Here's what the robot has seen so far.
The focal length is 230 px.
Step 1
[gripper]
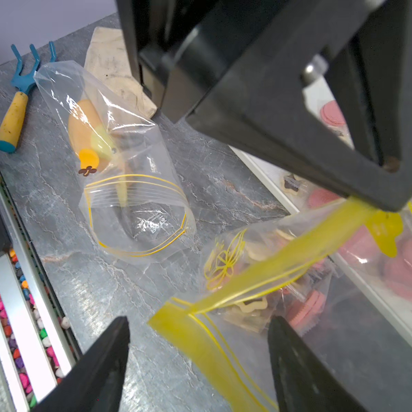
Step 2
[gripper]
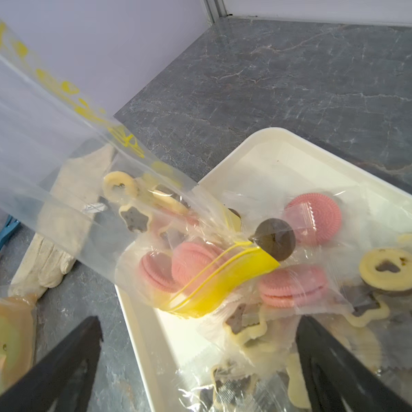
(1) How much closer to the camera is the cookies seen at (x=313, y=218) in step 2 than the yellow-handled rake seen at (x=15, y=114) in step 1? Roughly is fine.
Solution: 168 millimetres.
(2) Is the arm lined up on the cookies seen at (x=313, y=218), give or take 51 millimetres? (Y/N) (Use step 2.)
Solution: N.
